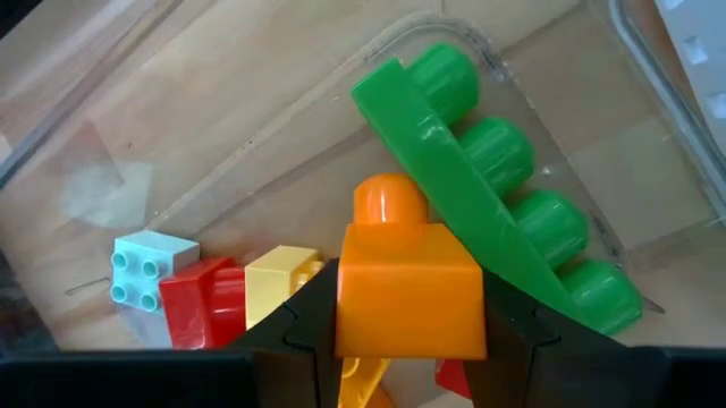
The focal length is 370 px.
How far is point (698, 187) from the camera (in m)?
0.133
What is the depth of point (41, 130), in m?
0.196
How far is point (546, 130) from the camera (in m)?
0.141
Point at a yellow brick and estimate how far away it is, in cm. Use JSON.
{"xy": [280, 278], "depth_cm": 13.4}
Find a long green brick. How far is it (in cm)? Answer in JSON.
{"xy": [494, 203], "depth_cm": 11.6}
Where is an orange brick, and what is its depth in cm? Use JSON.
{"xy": [407, 289], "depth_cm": 7.7}
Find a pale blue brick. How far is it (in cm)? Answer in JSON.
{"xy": [145, 268], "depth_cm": 16.7}
